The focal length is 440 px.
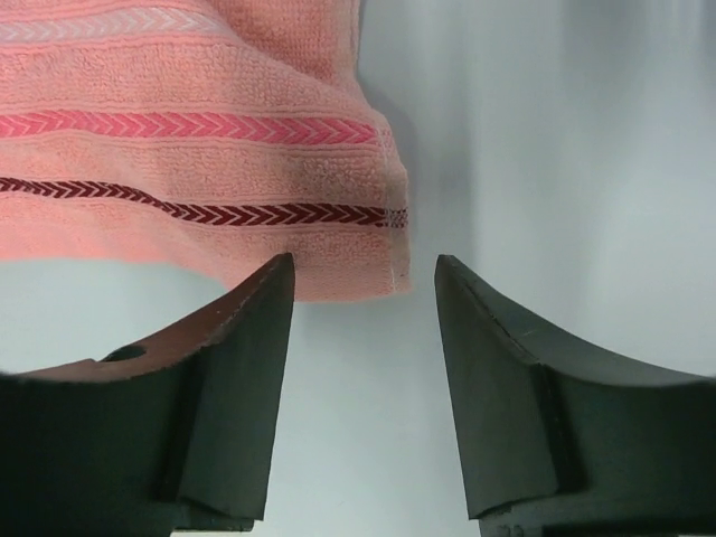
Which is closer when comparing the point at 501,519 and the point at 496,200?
the point at 501,519

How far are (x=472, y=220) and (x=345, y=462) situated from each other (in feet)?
0.402

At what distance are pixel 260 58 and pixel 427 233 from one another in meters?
0.090

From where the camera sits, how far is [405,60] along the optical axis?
174 millimetres

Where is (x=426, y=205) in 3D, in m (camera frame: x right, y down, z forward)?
(0.024, -0.023, 0.179)

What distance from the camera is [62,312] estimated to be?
0.705ft

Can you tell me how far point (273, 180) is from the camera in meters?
0.156

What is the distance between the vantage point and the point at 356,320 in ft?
0.621

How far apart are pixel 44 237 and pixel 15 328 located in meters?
0.057

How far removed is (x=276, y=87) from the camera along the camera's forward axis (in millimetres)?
150

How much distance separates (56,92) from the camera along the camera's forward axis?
167 millimetres

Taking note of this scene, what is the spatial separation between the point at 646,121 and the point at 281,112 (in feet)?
0.436

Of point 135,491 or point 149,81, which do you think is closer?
point 135,491

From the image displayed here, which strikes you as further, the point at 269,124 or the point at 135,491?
the point at 269,124

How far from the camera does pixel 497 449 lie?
3.52 inches

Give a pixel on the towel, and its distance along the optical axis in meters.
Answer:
[201,157], 0.158 meters

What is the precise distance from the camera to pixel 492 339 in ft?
0.294

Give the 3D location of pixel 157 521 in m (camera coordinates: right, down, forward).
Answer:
(-0.034, 0.042, 0.069)
